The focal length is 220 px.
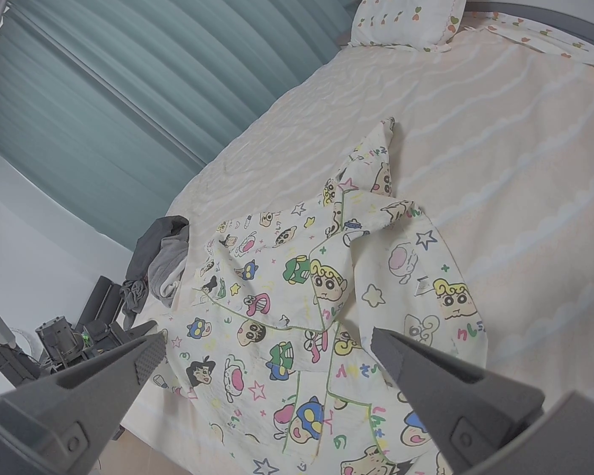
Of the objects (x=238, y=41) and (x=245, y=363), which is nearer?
(x=245, y=363)

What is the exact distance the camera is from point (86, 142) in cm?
127.0

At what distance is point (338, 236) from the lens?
22.9cm

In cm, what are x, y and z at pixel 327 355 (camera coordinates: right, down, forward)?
(3.6, 12.7, 22.4)

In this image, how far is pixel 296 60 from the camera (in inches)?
46.90

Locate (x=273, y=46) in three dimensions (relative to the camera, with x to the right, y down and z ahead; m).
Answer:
(-0.108, -1.214, 1.104)

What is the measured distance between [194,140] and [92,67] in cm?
101.2

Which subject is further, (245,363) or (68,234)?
(68,234)

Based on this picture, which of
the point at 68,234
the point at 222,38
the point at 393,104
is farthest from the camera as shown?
the point at 68,234

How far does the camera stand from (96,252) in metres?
1.861

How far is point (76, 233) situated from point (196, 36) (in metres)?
2.377

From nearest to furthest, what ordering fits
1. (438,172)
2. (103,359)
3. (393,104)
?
(103,359), (438,172), (393,104)

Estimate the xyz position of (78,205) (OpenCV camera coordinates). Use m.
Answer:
(-2.386, -0.327, 1.665)

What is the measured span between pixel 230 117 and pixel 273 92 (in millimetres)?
358

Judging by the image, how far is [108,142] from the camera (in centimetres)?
132.6

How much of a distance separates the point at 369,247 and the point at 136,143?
197.1 cm

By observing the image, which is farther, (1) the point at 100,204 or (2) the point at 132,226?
(2) the point at 132,226

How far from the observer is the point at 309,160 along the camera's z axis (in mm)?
492

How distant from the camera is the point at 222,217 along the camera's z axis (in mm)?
646

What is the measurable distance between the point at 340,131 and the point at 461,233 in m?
0.369

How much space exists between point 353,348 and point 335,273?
0.072 m

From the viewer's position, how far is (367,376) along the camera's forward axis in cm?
15.9

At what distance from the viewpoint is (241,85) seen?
1257 mm
